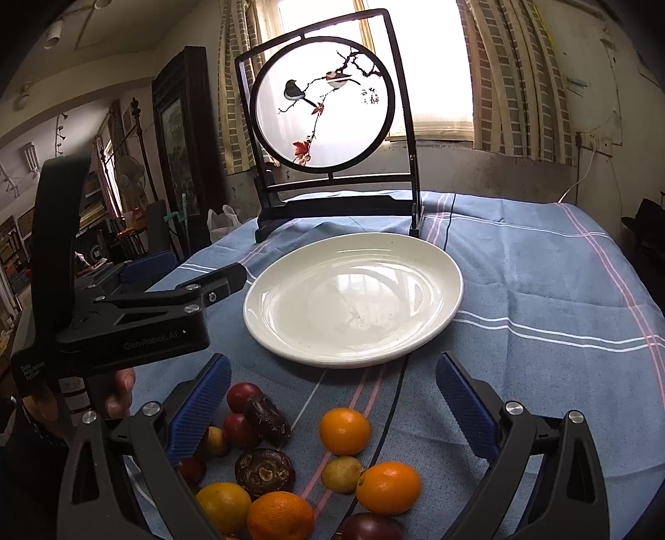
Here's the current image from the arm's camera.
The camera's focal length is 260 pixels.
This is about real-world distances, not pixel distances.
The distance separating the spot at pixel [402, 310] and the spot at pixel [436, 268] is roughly 80 mm.
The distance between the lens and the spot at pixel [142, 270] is 176 mm.
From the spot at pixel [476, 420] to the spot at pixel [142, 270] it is 248 mm.
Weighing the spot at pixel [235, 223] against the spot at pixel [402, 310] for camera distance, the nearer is the spot at pixel [402, 310].
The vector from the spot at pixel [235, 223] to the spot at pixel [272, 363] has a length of 1169 mm.
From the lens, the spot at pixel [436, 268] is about 306 mm away.
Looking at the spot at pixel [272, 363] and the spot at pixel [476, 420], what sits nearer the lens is the spot at pixel [476, 420].
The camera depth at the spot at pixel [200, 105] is 1166 mm.
